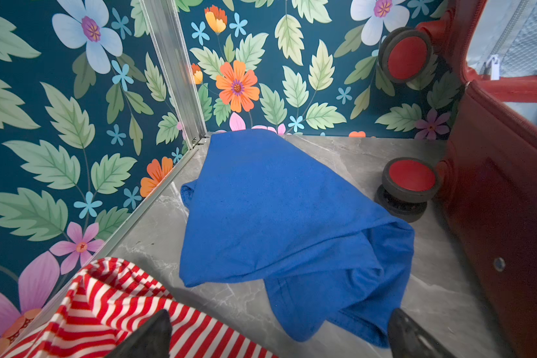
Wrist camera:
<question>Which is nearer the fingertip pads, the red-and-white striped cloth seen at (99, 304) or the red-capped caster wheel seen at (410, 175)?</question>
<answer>The red-and-white striped cloth</answer>
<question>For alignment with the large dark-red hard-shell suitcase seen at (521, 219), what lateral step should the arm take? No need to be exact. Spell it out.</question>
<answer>Right: fifteen centimetres</answer>
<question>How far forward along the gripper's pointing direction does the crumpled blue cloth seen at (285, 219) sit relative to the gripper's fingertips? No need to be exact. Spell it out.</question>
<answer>Fourteen centimetres</answer>
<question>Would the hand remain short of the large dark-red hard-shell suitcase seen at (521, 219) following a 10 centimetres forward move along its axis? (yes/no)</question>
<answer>No</answer>
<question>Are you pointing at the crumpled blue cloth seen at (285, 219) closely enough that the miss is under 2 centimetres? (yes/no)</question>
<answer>No</answer>
